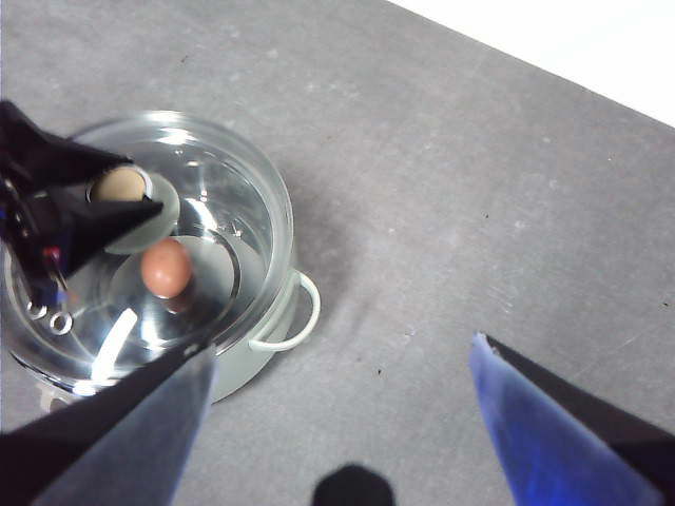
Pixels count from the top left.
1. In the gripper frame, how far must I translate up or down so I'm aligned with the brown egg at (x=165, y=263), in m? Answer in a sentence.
The TCP, moving up or down in gripper coordinates to center on the brown egg at (x=165, y=263), needs to go 0.090 m down.
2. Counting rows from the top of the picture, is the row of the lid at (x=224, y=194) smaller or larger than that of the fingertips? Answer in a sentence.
The row number is smaller for the lid at (x=224, y=194).
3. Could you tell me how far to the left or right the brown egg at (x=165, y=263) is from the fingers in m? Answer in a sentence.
Measured sideways from the fingers, the position of the brown egg at (x=165, y=263) is 0.159 m left.
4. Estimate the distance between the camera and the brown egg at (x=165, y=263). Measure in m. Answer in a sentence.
The depth of the brown egg at (x=165, y=263) is 0.422 m.
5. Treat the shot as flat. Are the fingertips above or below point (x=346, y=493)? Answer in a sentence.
In the shot, the fingertips are above point (x=346, y=493).
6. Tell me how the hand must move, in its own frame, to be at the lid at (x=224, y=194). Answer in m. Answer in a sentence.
In the end effector's own frame, reaching the lid at (x=224, y=194) takes a move of 0.114 m left, 0.040 m down and 0.324 m forward.
